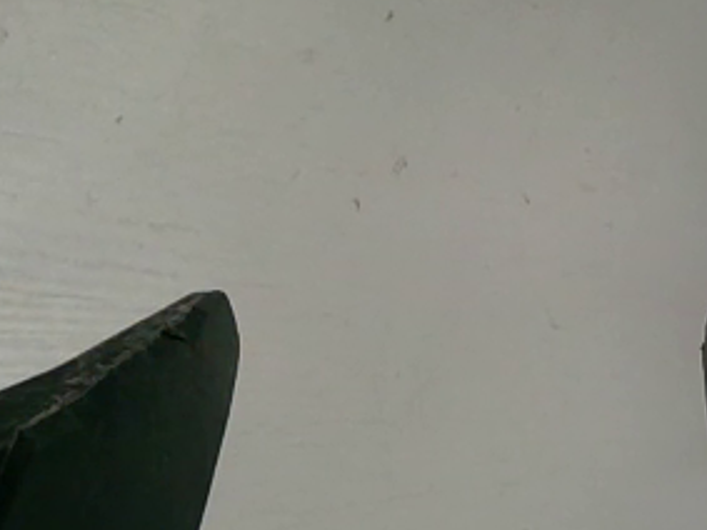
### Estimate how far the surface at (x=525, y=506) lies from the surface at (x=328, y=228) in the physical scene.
16.7 cm.

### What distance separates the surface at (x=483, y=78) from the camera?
31.6 cm.

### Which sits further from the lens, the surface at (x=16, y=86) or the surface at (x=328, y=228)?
The surface at (x=328, y=228).

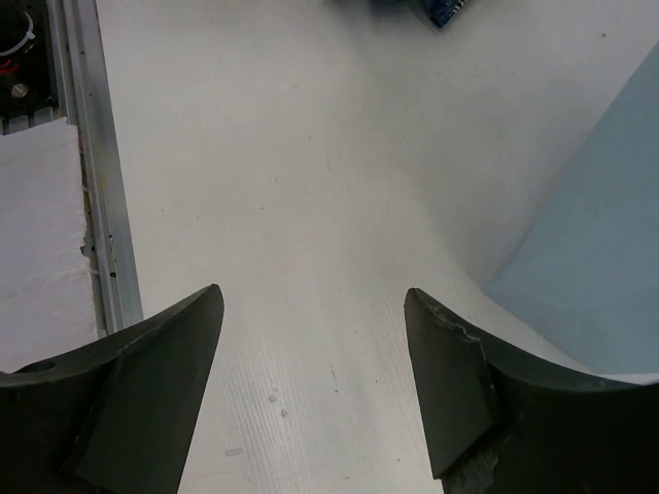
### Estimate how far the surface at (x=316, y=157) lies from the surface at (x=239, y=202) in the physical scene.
9.0 cm.

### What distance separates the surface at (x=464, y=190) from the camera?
38.5 cm.

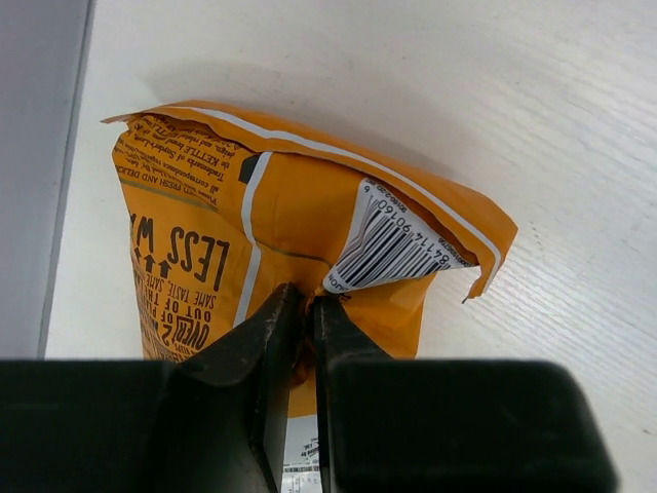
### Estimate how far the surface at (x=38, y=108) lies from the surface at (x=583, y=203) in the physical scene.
27.2 cm.

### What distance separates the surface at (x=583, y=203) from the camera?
14.8 cm.

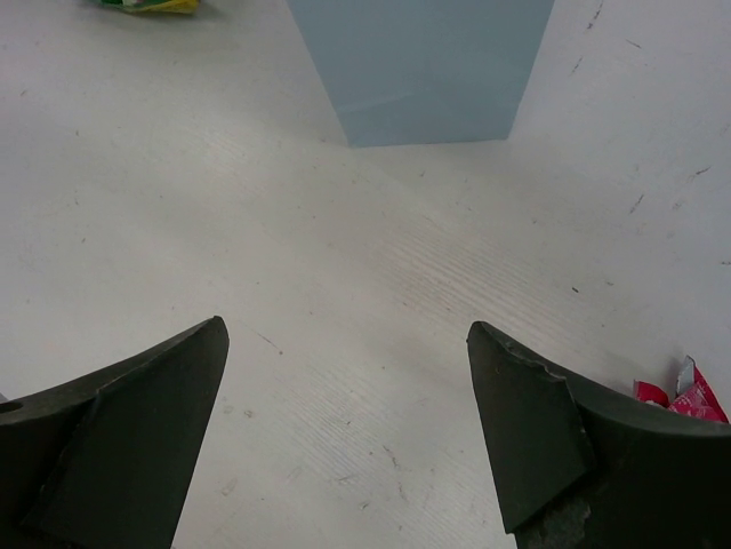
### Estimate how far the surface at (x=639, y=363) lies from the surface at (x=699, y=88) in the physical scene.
18.4 cm.

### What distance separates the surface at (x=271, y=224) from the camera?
32.5 cm.

